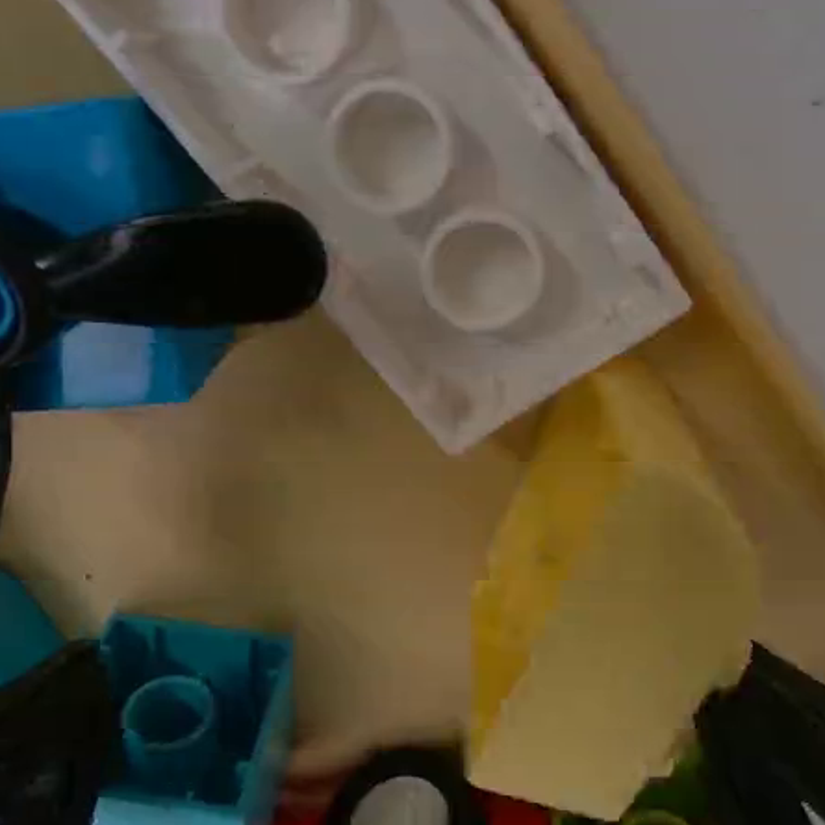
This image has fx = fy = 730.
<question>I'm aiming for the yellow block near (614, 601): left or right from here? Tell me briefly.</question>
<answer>Right.</answer>
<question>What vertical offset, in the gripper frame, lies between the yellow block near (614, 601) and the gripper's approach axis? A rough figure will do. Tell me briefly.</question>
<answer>0.02 meters up relative to the gripper axis.</answer>
